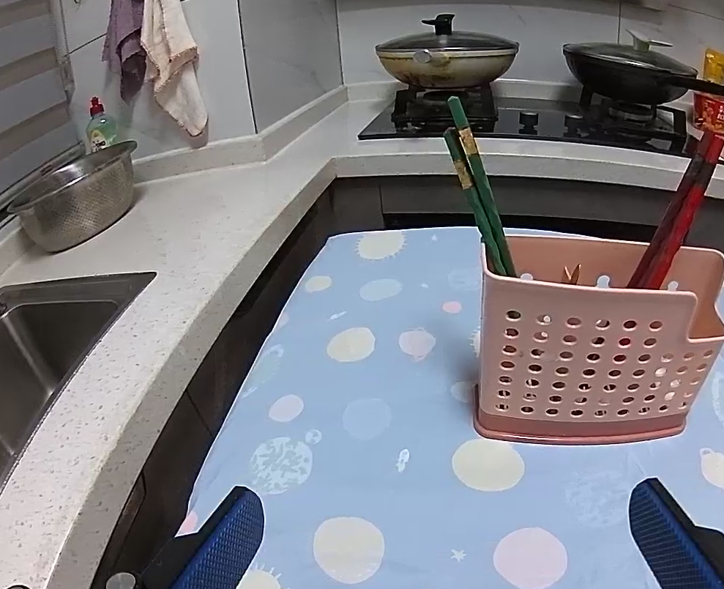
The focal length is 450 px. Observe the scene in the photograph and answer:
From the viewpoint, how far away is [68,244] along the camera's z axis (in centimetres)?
66.5

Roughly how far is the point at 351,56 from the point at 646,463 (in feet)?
4.20

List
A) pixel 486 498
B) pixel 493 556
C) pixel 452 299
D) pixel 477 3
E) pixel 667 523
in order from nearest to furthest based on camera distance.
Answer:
pixel 667 523, pixel 493 556, pixel 486 498, pixel 452 299, pixel 477 3

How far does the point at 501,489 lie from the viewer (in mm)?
287

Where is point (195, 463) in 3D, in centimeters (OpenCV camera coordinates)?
(-17.3, 16.0, 40.7)

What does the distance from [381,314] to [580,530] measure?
28.8cm

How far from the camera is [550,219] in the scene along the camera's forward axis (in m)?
0.76

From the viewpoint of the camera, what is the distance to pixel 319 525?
286mm

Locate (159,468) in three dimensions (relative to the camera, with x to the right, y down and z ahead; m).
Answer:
(-0.184, 0.143, 0.347)

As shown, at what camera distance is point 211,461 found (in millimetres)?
345

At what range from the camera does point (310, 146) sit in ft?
2.85

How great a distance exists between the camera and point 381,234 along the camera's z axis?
60.1cm

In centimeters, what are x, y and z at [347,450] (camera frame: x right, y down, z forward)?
(-1.4, 12.0, 33.7)

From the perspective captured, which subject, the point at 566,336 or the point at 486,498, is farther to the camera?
the point at 486,498

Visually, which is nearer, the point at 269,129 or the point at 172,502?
the point at 172,502

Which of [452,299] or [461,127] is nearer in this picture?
[461,127]

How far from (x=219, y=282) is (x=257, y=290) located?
0.08m

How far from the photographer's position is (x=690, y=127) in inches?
35.94

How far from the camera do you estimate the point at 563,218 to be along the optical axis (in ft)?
2.47

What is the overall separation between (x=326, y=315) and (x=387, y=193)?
1.299 feet

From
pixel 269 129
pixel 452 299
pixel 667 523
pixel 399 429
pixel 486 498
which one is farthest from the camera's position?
pixel 269 129

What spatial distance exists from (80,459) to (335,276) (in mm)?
355

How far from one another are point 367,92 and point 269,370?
3.538 feet
